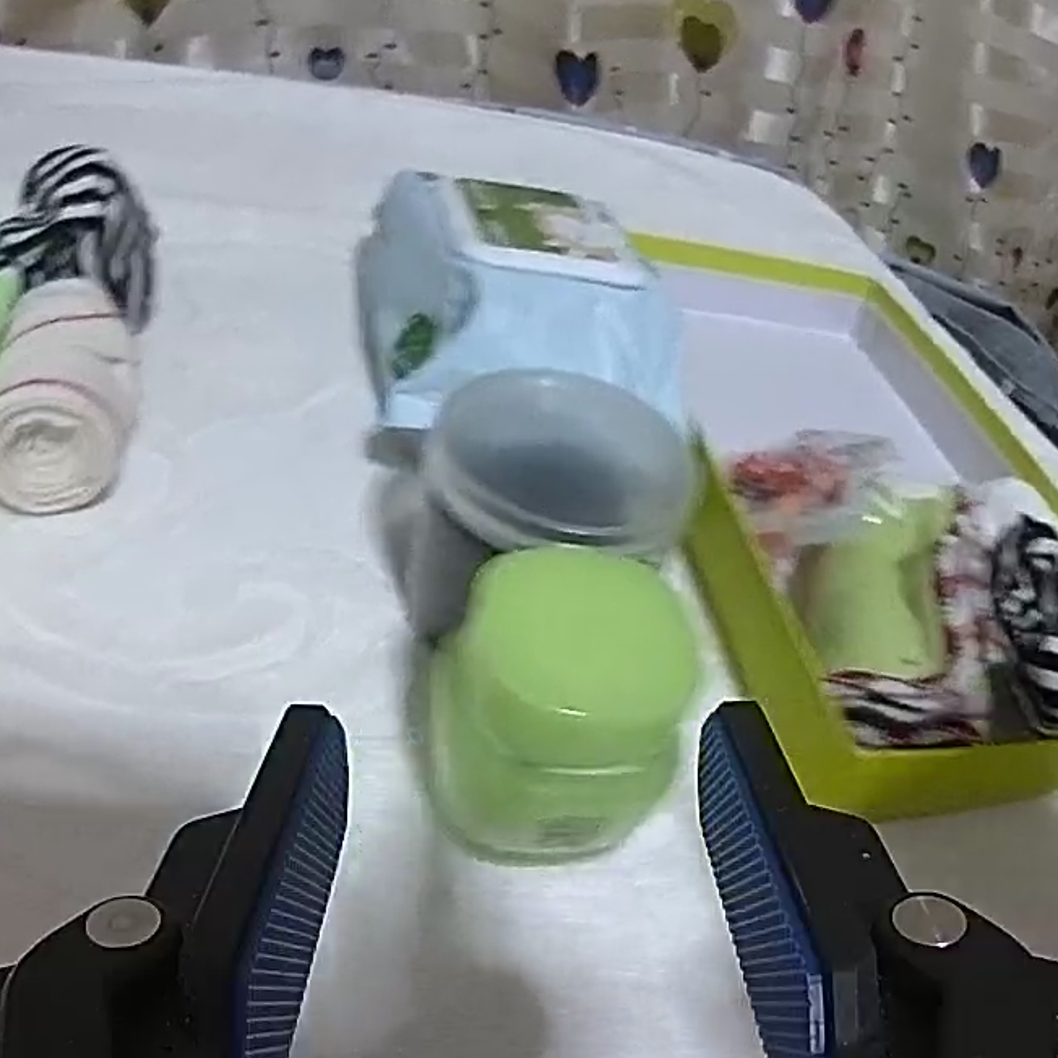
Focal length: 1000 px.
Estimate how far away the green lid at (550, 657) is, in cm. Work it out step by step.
Physical span ≈ 5.0 cm
Endpoints: (458, 657), (698, 657)
Apparent span = 698 - 458 = 240 px
Depth = focal length × physical span / apparent span = 1000 × 5.0 / 240 = 20.8 cm
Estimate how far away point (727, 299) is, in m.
0.466
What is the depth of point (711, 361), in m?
0.432
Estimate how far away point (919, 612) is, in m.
0.263
